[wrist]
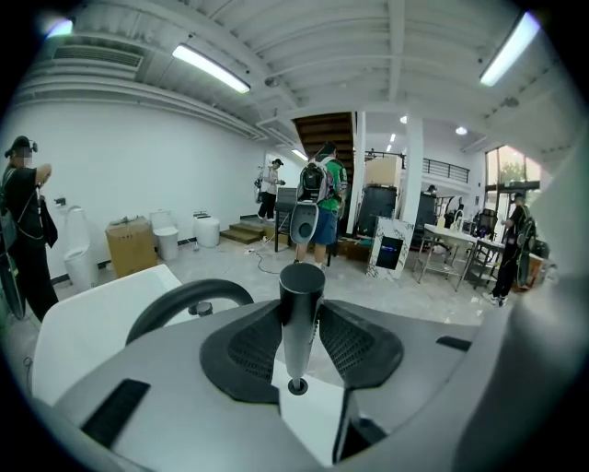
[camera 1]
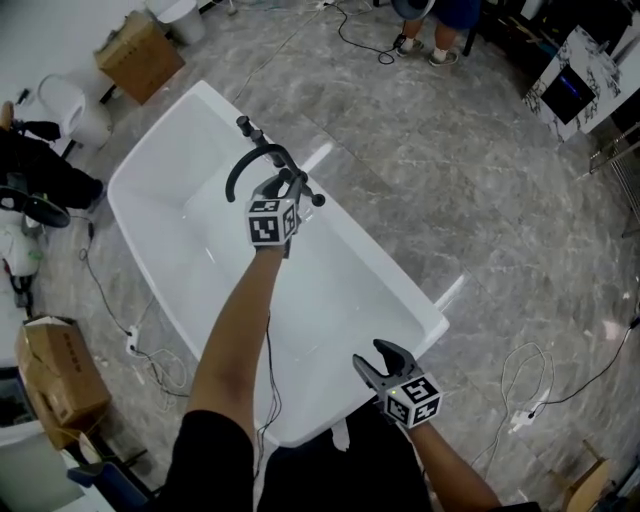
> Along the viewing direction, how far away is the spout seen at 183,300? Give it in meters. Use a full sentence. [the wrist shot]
The spout seen at 183,300 is at a depth of 0.11 m.
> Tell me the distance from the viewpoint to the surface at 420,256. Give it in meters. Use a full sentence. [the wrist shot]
The picture puts the surface at 420,256 at a depth of 2.06 m.
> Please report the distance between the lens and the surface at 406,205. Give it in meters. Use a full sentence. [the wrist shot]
The camera sees the surface at 406,205 at a depth of 1.78 m.
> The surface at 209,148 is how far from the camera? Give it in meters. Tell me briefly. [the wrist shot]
The depth of the surface at 209,148 is 2.28 m.
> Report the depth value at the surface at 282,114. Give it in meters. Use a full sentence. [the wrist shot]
Along the camera's viewing axis, the surface at 282,114 is 2.27 m out.
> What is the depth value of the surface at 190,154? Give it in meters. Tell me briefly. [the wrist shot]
The depth of the surface at 190,154 is 1.97 m.
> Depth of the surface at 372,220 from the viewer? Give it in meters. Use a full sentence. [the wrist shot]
Along the camera's viewing axis, the surface at 372,220 is 2.28 m out.
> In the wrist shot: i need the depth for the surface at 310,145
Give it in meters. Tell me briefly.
The camera depth at the surface at 310,145 is 3.14 m.
